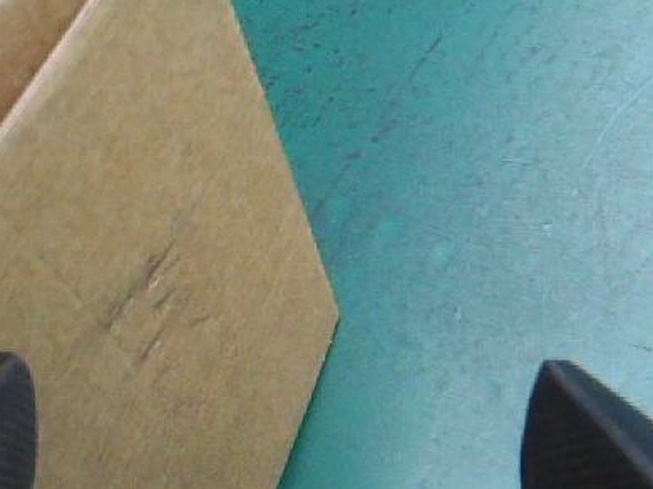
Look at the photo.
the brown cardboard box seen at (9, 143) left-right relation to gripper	Left.
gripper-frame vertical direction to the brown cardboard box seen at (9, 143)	Up.
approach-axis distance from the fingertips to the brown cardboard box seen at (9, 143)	0.6 centimeters.
